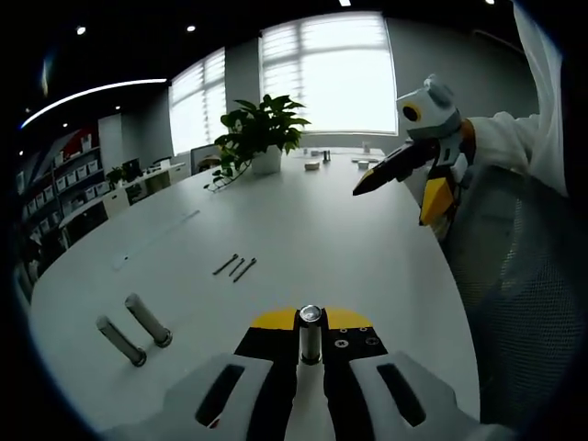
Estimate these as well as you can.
Input: I want to know how far the spot at 331,156 is from the camera. No need to be exact. Don't use digits.
Output: One thousand two hundred forty-two millimetres
Input: I want to know how far the spot at 248,192 is from the camera. No need to be exact. Don't use digits.
Output: Six hundred seven millimetres
Input: I want to know how far the spot at 280,186 is from the camera. No need to be exact. Don't use digits.
Output: Six hundred thirty-four millimetres
Input: I want to know how far the spot at 271,145 is from the camera. No need to be exact. Don't use digits.
Output: Seven hundred fifty-seven millimetres
Input: I want to know how far the spot at 177,224 is from the camera. No need to be exact. Don't use digits.
Output: Four hundred twenty-four millimetres
Input: I want to know how far the spot at 378,216 is from the camera. No need to be exact. Don't use digits.
Output: Three hundred ninety-four millimetres
